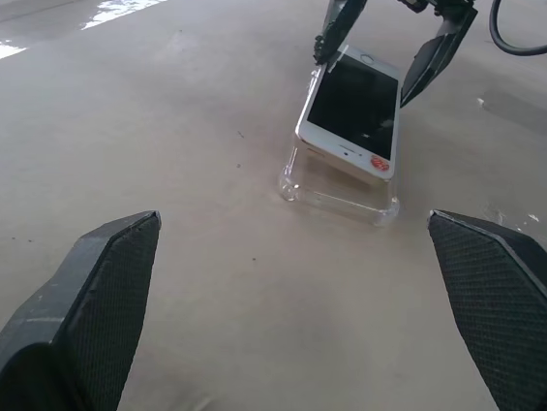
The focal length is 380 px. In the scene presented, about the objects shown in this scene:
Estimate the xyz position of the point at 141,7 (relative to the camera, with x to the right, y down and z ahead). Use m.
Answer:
(-0.102, -0.153, 0.288)

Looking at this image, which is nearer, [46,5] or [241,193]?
[241,193]

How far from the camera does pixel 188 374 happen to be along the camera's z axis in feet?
0.387

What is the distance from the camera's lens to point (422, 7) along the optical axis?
0.255 meters

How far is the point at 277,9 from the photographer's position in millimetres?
328

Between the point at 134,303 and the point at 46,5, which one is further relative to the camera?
the point at 46,5

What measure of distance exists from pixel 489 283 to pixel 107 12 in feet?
0.988

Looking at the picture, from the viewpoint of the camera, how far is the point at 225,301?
0.139 meters

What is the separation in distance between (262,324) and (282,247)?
38mm

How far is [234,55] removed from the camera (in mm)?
267

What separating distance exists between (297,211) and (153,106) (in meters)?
0.102

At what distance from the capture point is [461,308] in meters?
0.088

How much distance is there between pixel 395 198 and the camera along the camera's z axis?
0.203 meters

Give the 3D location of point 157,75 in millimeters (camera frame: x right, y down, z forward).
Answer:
(-72, -81, 233)

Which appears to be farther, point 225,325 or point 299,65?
point 299,65

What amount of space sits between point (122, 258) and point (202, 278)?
71 millimetres

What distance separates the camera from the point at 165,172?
0.588ft

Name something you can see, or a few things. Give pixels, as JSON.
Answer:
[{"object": "clear plastic phone case", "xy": [338, 185]}]
